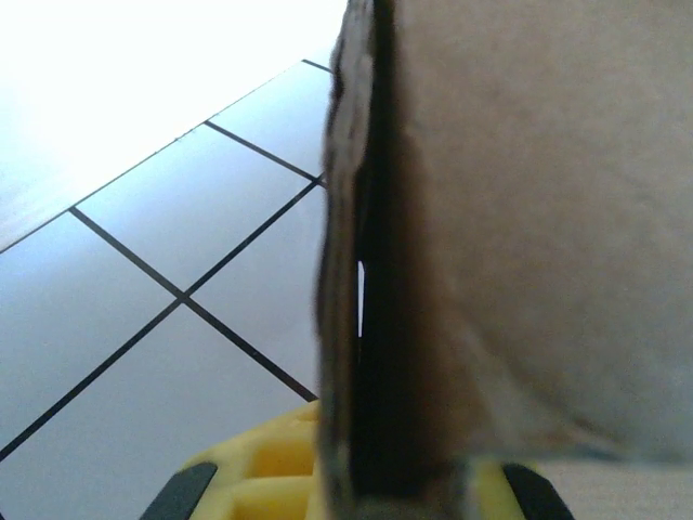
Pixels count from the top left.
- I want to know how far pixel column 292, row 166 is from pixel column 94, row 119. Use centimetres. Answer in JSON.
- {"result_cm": 10.9}
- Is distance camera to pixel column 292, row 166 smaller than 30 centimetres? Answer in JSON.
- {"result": true}
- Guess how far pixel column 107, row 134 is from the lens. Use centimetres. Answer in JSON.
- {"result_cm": 23.8}
